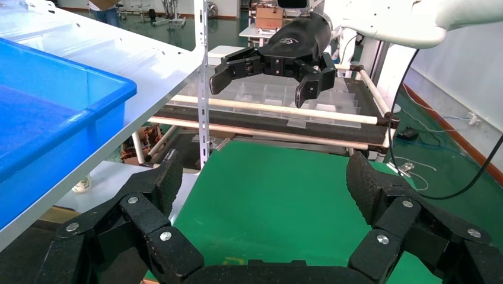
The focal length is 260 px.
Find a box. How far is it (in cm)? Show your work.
Position in the image: (269, 15)
Opposite edges: (256, 17), (282, 18)
Span in pixels = √((282 - 256)² + (18 - 17)²) = 26 px
Real span ≈ 32.3 cm
Distance from the camera = focal length × real span / span in pixels = 260 × 32.3 / 26 = 323.0 cm
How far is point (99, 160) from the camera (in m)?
0.305
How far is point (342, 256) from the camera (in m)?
0.505
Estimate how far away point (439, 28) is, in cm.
46.9
